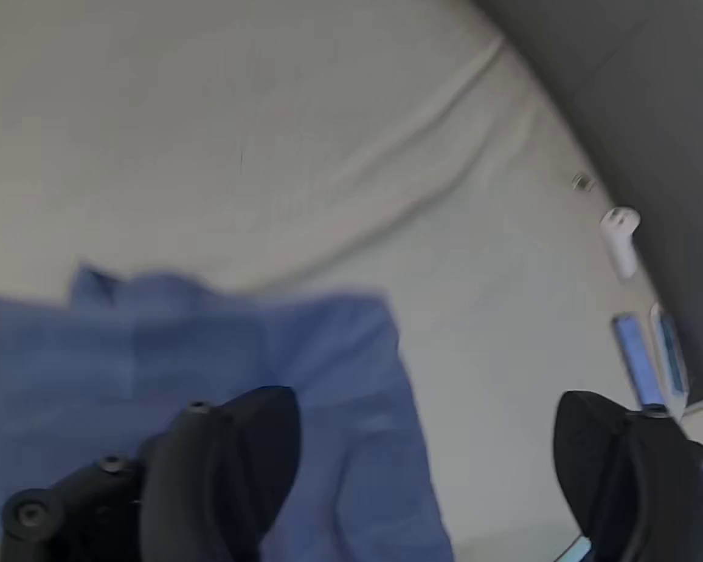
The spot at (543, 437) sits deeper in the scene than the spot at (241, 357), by 76 mm.
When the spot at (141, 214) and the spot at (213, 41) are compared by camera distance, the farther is the spot at (213, 41).
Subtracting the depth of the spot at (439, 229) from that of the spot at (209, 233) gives -102 mm.
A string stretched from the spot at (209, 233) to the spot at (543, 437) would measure 330 mm.
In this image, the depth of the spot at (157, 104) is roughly 231 mm.
